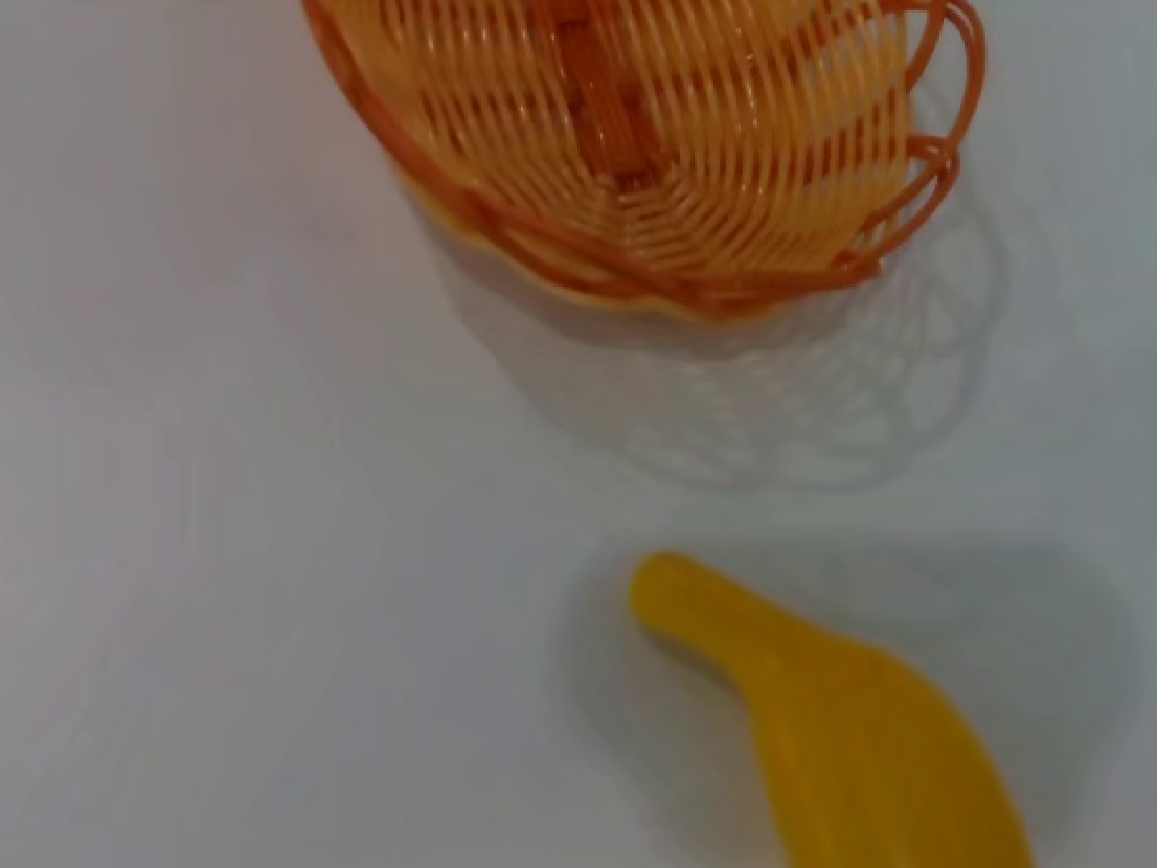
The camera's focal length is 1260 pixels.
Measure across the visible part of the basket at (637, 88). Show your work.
Actual span ≈ 11.3 cm
Edge pixels: (354, 105), (976, 105)
Span in the image = 976 − 354 = 622 px
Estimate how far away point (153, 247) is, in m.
0.24
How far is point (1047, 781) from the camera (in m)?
0.23
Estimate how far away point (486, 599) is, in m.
0.22
